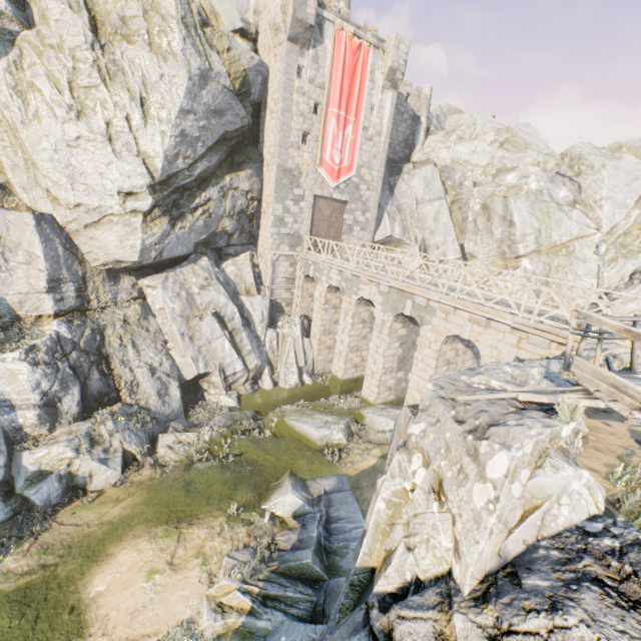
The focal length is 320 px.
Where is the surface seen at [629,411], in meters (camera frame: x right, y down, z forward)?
(3.93, 1.15, 4.07)

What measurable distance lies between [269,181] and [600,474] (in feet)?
70.2

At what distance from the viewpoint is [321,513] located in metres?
10.6

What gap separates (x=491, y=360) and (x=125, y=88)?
20728 mm

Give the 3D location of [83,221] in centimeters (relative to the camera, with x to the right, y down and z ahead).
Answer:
(-1204, -502, 1630)

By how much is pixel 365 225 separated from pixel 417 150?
10.1 meters

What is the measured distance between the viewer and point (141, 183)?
16.0 meters

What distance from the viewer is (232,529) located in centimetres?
975

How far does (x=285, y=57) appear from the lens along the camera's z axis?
60.5ft

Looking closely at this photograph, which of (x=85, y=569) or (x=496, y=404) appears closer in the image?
(x=496, y=404)

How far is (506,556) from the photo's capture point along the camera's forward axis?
2.99 meters

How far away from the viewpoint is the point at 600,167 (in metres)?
25.9

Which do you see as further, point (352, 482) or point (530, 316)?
point (352, 482)

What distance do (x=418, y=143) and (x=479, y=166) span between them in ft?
19.5

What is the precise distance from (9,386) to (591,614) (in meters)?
17.6

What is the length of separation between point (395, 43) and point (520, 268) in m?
18.6

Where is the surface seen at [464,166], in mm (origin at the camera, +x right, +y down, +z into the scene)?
(13159, -14076, 29344)

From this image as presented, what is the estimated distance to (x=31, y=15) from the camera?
15328mm

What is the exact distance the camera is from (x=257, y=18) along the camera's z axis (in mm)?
20688

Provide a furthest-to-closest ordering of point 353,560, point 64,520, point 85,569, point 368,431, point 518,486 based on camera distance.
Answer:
point 368,431, point 64,520, point 85,569, point 353,560, point 518,486

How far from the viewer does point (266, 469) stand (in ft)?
42.5

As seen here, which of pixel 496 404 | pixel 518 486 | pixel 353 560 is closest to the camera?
pixel 518 486

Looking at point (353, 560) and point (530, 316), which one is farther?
point (530, 316)
